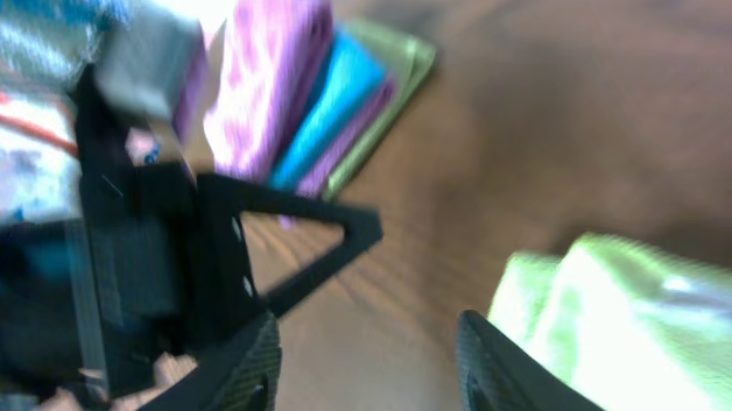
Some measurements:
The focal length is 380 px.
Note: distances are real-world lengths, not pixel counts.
direct distance the point at column 71, row 25–the point at column 220, row 306	4 inches
the point at column 477, row 148 camera range	10 inches
the point at column 71, row 25 distance from lens	5 inches
nearest to cam (the point at column 619, row 112|the point at column 466, row 51)	the point at column 619, row 112
range to the point at column 220, row 306	5 inches
